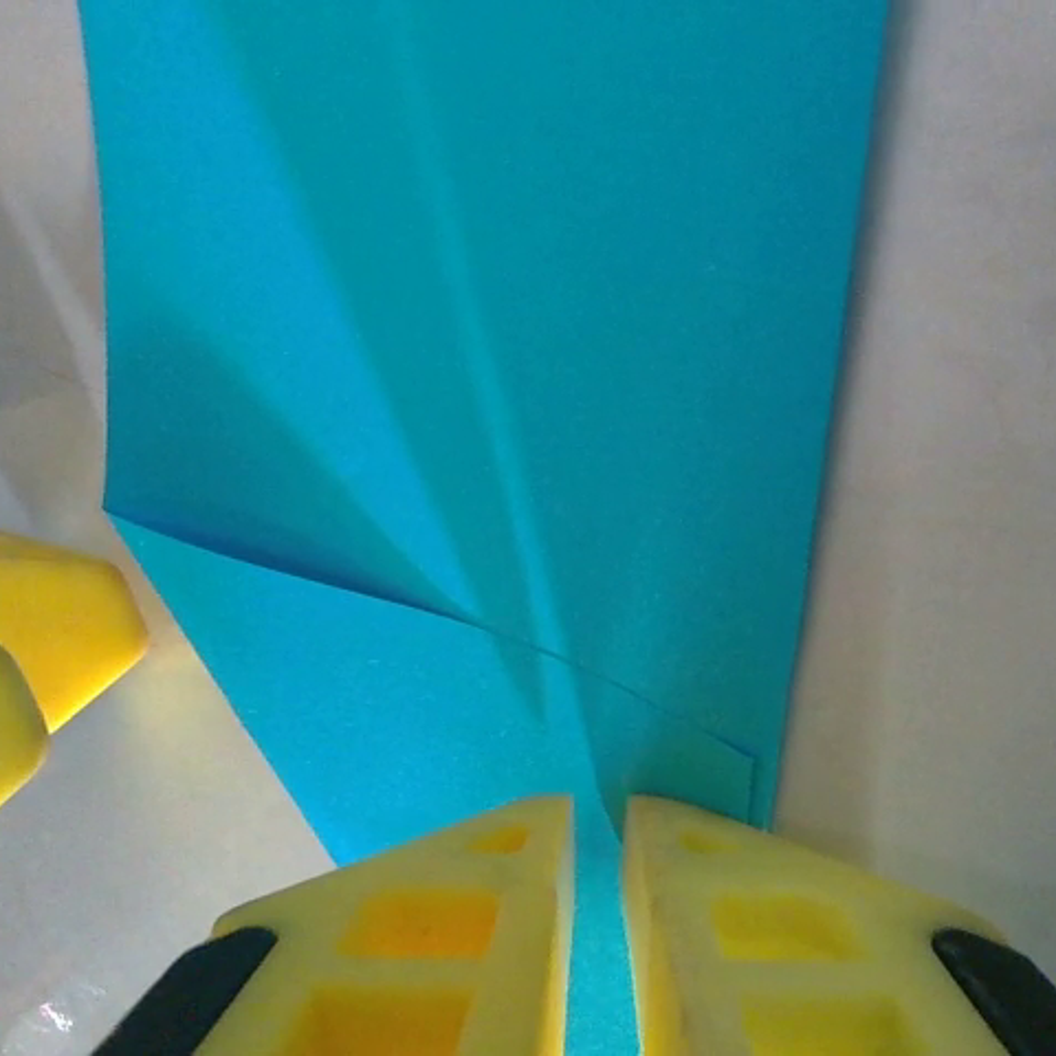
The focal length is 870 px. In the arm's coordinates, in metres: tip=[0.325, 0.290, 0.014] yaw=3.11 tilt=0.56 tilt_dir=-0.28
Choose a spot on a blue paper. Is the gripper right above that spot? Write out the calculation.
Blue paper: at (476, 280)
Spot straight below the gripper: (611, 834)
Gap right in the picture ≈ -0.015 m
Gap up in the picture ≈ 0.058 m
Picture right, in the arm's axes = (cos(yaw), sin(yaw)) = (cos(3.11), sin(3.11)) = (-1.000, 0.032)
Picture up, in the arm's axes = (-sin(yaw), cos(yaw)) = (-0.032, -1.000)
Move = gap right * picture right + gap up * picture up = -0.015 * (-1.000, 0.032) + 0.058 * (-0.032, -1.000) = (0.013, -0.058) m
New position = tip + move = (0.325, 0.290) + (0.013, -0.058) = (0.338, 0.232) m
Distance to move = sqrt(0.013^2 + (-0.058)^2) = 0.059 m
Lined up (within 0.02 m)? 0.059 >= 0.02, so no
